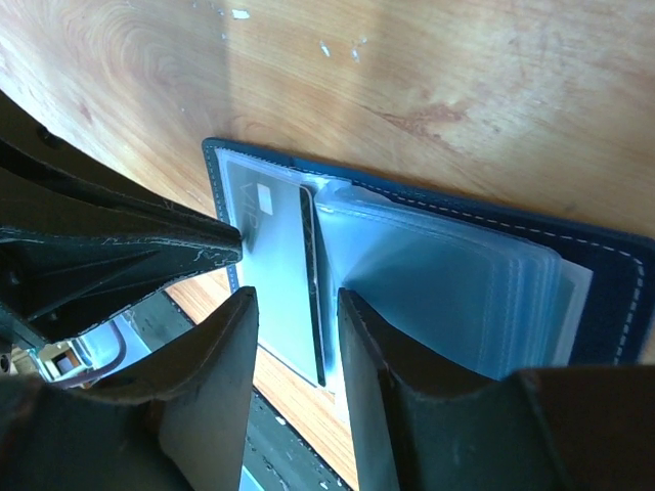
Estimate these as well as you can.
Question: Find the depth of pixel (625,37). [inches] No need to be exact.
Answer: Around 3 in.

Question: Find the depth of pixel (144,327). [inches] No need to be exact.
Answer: Around 16 in.

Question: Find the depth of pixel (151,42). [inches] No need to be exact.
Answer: Around 7 in.

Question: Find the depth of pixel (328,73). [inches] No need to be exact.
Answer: Around 5 in.

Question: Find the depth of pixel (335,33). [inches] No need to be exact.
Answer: Around 5 in.

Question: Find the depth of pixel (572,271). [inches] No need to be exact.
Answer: Around 4 in.

